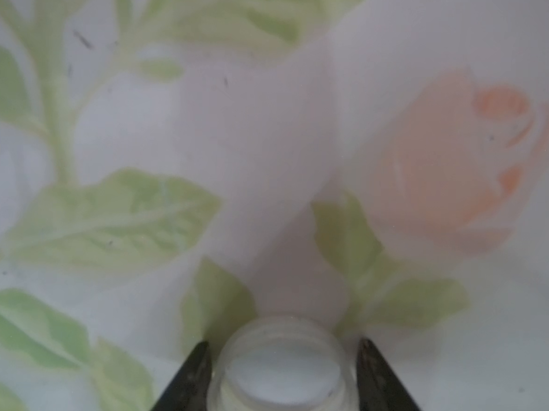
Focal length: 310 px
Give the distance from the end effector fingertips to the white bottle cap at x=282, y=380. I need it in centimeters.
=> 0.7 centimeters
